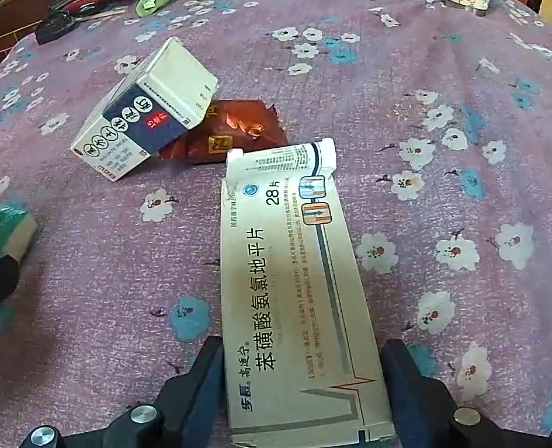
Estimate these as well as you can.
### Is the red wrapper at 239,130 less than 12 centimeters away from where the picture was taken? Write 1 for yes and 0 for no.
0

### Estimate the distance between the camera and the long white medicine box at 298,270. (Unit: cm)
13.4 centimeters

### For this image, determine the depth of the point at 474,434. (Unit: cm)
6.0 centimeters

### Which is closer: the point at 383,156, the point at 75,317?
The point at 75,317

### Can you tell how far the point at 549,44 is from the camera in cm?
32.2 centimeters

### In this picture, how far from the camera is the point at 110,402 in cm?
11.4 centimeters

### closest to cam between the point at 455,47 and the point at 537,405?
The point at 537,405

### Based on this photo, what's the distance between the long white medicine box at 298,270 and the red wrapper at 239,130 in cm?
8.2 centimeters

